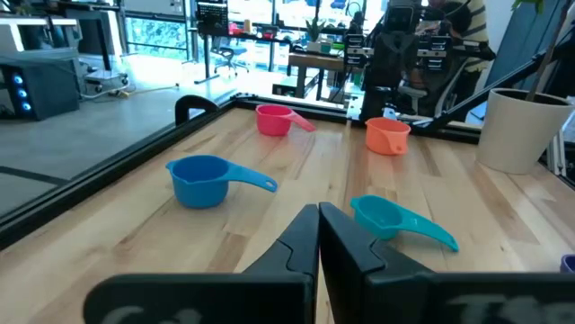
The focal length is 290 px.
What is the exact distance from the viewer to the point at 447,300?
3.6cm

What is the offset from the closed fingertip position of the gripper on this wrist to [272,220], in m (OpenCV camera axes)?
(-0.032, 0.051, 0.261)

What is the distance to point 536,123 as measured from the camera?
0.505 metres

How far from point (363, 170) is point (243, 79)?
11.331 feet

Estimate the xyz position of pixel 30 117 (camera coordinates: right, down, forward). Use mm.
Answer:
(-2513, -466, 2790)

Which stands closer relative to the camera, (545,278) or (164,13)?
(545,278)

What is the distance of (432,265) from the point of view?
0.323 m

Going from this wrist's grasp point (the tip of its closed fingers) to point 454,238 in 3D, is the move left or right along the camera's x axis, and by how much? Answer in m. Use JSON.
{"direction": "right", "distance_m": 0.198}

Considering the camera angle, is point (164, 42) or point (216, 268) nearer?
point (216, 268)

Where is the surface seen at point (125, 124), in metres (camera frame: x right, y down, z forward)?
(-1.639, -0.406, 2.876)

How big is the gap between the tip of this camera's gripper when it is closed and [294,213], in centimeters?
28.3

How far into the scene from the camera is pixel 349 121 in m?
0.733

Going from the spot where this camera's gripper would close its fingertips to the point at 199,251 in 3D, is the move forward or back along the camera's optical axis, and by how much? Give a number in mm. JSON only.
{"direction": "forward", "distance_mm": 202}

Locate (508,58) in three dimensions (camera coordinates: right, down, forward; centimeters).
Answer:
(189.8, -92.6, 250.3)

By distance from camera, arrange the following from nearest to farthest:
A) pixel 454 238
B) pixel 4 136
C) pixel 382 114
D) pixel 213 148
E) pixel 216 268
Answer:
pixel 216 268, pixel 454 238, pixel 213 148, pixel 382 114, pixel 4 136

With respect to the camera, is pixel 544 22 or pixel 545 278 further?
pixel 544 22

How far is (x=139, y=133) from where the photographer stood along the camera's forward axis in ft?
8.843

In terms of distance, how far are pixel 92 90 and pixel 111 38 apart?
98.8 centimetres

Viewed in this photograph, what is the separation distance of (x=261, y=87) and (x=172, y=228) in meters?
2.945

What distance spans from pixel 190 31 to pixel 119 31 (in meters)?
1.062

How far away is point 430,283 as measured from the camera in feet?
0.116

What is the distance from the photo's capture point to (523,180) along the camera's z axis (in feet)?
1.754

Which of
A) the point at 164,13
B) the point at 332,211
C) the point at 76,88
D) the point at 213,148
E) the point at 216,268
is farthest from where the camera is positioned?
the point at 164,13

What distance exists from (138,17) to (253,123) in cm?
449.0

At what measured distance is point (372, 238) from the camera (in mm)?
74

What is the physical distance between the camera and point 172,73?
415.2 centimetres

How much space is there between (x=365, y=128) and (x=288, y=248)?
2.293 feet
